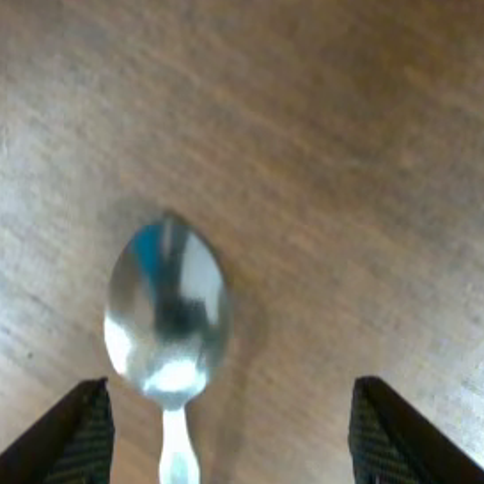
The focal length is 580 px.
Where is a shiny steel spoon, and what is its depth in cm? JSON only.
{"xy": [169, 307], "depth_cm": 12.7}
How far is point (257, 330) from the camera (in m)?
0.133
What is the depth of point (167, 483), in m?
0.165
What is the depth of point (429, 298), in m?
0.111
